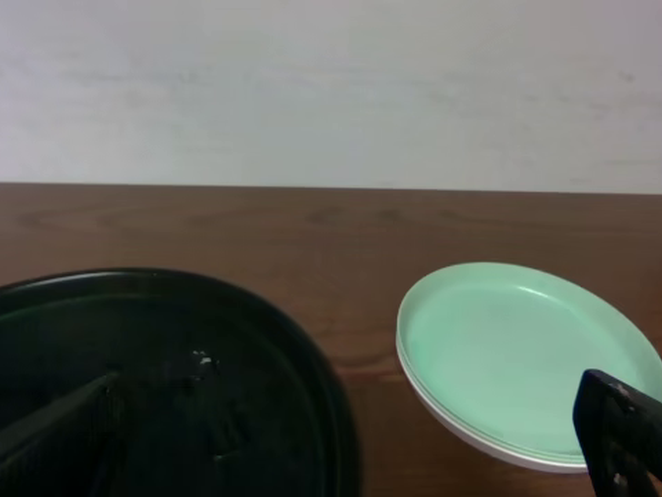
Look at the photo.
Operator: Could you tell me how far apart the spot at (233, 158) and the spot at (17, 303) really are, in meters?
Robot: I'd say 0.299 meters.
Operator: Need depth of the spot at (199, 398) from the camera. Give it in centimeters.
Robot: Looks like 30.0 centimeters.
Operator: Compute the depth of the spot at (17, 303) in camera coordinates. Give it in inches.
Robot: It's about 14.4 inches away.
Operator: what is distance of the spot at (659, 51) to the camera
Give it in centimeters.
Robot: Looks like 53.5 centimeters.
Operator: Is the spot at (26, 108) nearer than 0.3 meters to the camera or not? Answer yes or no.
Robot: No
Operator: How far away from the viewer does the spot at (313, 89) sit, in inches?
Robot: Approximately 21.3 inches.
